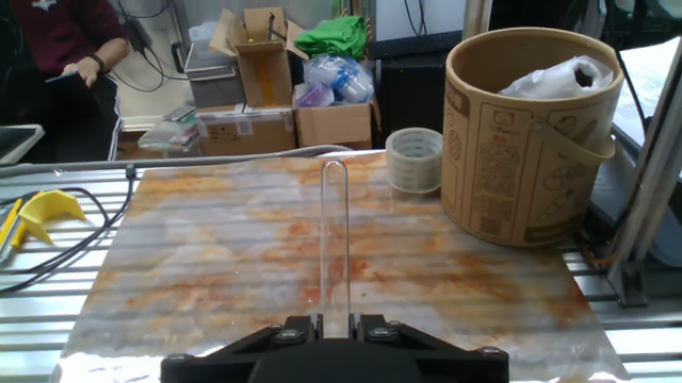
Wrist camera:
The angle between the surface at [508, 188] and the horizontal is 87°.
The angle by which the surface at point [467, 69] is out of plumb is 8°.
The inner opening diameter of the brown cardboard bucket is 18 cm.
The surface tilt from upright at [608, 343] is 90°.
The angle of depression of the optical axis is 38°.
